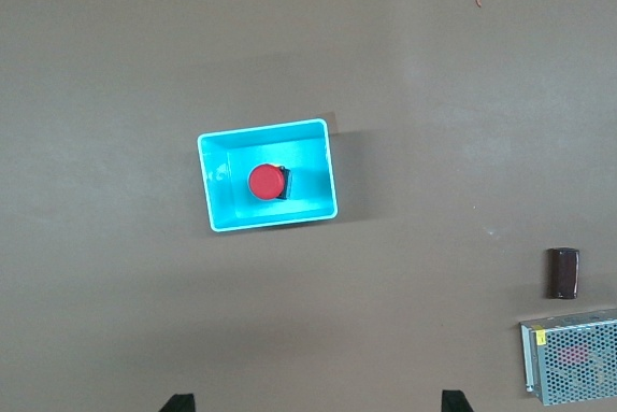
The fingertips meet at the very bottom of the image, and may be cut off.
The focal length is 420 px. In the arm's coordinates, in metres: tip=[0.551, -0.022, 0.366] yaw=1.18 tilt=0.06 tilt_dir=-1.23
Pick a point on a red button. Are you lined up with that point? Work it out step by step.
Red button: pixel (266, 180)
Where the gripper would land: (353, 254)
Gap right in the image ≈ -0.089 m
Gap up in the image ≈ 0.094 m
Image right, in the arm's axes = (cos(yaw), sin(yaw)) = (cos(1.18), sin(1.18)) = (0.381, 0.925)
Image up, in the arm's axes = (-sin(yaw), cos(yaw)) = (-0.925, 0.381)
Move = gap right × image right + gap up × image up = -0.089 × (0.381, 0.925) + 0.094 × (-0.925, 0.381) = (-0.121, -0.047) m
Target = tip + move = (0.551, -0.022) + (-0.121, -0.047) = (0.430, -0.069) m
Length of the move = √((-0.121)² + (-0.047)²) = 0.130 m
Lined up (within 0.02 m)? 0.130 ≥ 0.02, so no
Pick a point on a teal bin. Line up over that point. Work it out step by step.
Teal bin: pixel (240, 156)
Where the gripper would land: (353, 254)
Gap right in the image ≈ -0.140 m
Gap up in the image ≈ 0.126 m
Image right, in the arm's axes = (cos(yaw), sin(yaw)) = (cos(1.18), sin(1.18)) = (0.381, 0.925)
Image up, in the arm's axes = (-sin(yaw), cos(yaw)) = (-0.925, 0.381)
Move = gap right × image right + gap up × image up = -0.140 × (0.381, 0.925) + 0.126 × (-0.925, 0.381) = (-0.170, -0.081) m
Target = tip + move = (0.551, -0.022) + (-0.170, -0.081) = (0.381, -0.103) m
Length of the move = √((-0.170)² + (-0.081)²) = 0.188 m
Lined up before moving (within 0.02 m)? 0.188 ≥ 0.02, so no
